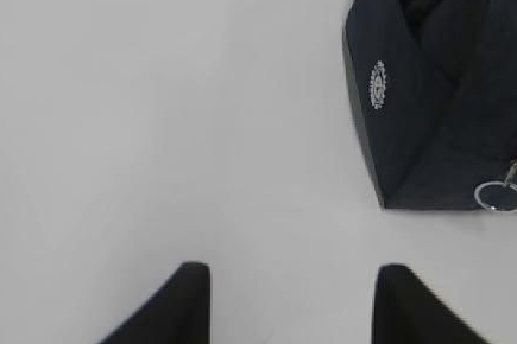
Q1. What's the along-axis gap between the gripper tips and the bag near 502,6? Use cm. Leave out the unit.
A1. 19.7

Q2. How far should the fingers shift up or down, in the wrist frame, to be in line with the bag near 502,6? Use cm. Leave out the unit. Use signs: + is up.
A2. 3.1

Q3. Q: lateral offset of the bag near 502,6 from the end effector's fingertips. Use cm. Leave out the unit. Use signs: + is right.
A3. 10.6

